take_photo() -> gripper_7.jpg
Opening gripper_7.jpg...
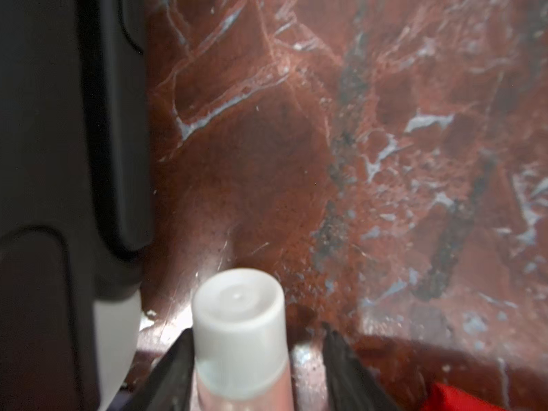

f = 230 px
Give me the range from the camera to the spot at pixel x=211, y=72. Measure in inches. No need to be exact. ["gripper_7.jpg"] 4 inches
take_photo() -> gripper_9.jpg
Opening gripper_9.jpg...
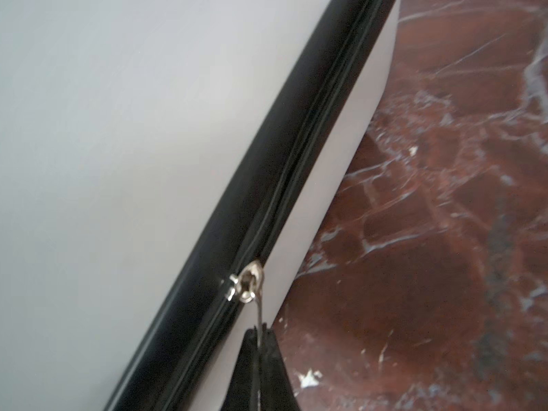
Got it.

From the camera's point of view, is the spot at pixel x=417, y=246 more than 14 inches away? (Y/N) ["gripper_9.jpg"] N
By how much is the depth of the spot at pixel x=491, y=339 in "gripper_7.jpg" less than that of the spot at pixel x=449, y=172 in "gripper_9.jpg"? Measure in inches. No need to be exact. 3 inches
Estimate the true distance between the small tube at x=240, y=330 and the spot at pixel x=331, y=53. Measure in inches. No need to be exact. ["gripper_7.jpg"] 4 inches
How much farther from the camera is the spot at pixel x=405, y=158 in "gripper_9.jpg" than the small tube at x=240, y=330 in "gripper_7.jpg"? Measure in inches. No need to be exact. 4 inches
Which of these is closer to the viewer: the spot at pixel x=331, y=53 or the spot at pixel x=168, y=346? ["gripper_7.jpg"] the spot at pixel x=331, y=53
